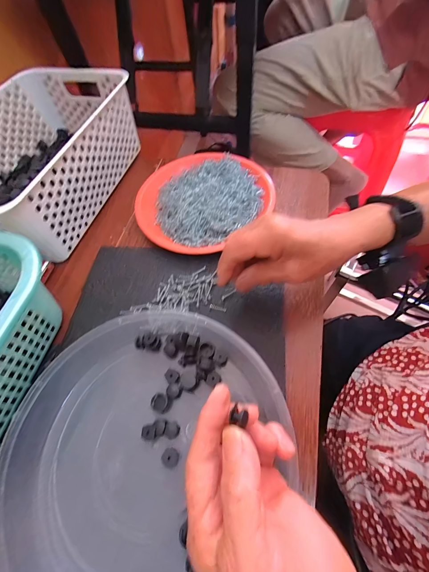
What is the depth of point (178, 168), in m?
0.357
